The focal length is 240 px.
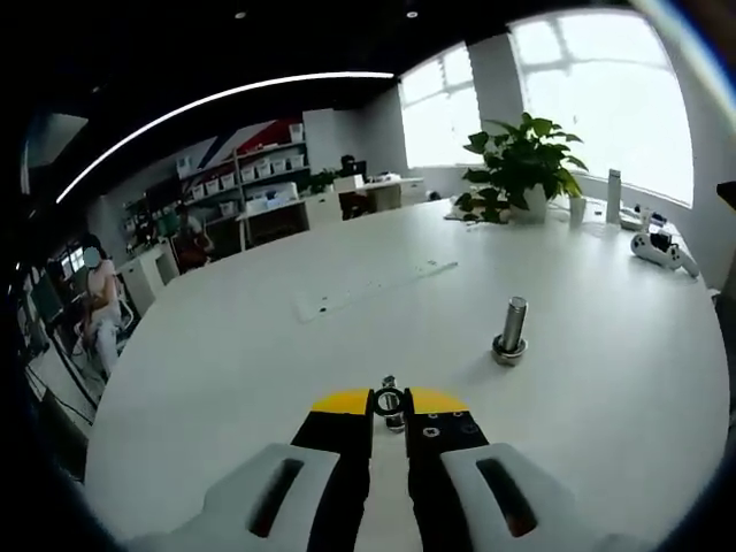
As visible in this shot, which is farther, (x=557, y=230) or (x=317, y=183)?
(x=317, y=183)

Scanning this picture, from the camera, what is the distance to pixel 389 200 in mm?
3623

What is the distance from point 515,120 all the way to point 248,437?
302.4 cm

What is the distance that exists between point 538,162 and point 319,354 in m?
0.656

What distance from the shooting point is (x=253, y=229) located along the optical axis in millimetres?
3911

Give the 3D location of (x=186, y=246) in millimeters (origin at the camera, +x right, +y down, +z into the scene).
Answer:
(-3473, -583, 3198)

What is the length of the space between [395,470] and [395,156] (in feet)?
16.572

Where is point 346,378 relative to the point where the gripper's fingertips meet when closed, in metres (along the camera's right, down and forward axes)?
(-0.034, 0.047, 0.098)

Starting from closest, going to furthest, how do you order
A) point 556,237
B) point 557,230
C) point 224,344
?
1. point 224,344
2. point 556,237
3. point 557,230

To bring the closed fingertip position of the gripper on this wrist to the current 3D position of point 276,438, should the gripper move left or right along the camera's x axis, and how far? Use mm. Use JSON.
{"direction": "left", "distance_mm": 89}

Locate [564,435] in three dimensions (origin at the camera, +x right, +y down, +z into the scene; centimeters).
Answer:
(14.1, 12.1, 11.9)

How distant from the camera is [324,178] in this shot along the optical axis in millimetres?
3244

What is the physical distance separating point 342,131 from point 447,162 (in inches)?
114.32

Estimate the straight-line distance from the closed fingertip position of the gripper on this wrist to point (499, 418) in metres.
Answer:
0.117

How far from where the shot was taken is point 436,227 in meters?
0.671

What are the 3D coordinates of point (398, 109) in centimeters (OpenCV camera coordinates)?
(28.5, -329.0, 385.3)

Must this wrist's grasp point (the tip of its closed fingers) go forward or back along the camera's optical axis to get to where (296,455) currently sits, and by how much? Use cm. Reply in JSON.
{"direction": "back", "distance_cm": 7.0}

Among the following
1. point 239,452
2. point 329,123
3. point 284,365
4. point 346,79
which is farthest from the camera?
point 329,123

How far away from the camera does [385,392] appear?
108 millimetres

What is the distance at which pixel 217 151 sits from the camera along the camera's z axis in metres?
3.655

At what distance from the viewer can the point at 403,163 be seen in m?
4.301

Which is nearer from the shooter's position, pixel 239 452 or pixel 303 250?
pixel 239 452

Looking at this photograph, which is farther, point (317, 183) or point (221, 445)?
point (317, 183)

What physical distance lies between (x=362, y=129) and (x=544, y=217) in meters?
5.620

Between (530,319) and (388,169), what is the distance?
5.129 metres

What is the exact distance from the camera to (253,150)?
3.998 m

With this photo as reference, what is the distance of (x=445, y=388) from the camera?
0.196m
